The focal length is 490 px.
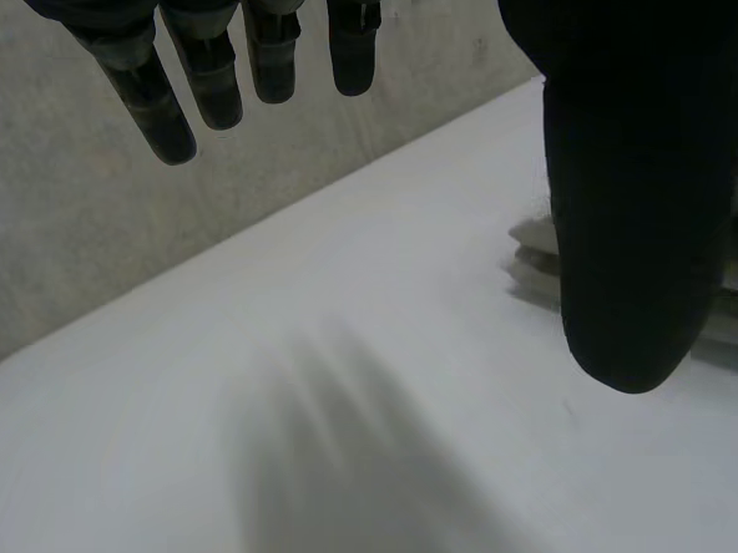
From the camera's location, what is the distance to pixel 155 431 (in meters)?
0.329

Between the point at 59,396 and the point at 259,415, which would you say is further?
the point at 59,396

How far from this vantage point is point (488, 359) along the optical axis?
26.5cm

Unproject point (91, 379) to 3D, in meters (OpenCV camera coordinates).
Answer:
(-0.249, 0.092, 0.437)

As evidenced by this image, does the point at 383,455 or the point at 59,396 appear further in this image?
the point at 59,396

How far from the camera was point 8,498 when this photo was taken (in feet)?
1.083

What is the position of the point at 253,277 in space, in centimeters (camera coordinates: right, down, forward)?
(-11.5, 0.1, 49.2)

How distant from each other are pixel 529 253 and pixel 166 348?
31.3cm

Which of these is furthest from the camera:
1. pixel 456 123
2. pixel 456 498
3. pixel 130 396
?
pixel 456 123

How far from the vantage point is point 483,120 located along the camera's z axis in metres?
0.653

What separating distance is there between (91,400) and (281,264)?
0.666ft

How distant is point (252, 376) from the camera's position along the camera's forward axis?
34.0 cm

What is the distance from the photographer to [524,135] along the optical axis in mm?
538

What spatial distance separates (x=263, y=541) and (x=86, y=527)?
12.6 cm

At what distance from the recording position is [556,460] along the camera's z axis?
7.87 inches

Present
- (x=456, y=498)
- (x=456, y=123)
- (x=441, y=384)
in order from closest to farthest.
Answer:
(x=456, y=498) → (x=441, y=384) → (x=456, y=123)

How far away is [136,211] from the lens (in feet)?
1.939

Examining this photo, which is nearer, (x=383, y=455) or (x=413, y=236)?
(x=383, y=455)

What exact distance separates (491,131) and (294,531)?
0.514 m

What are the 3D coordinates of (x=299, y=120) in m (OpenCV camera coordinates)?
(-0.090, -0.203, 0.636)

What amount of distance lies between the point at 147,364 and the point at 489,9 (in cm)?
64.4

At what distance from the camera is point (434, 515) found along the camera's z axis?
0.200 m

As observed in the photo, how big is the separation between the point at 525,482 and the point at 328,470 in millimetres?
96
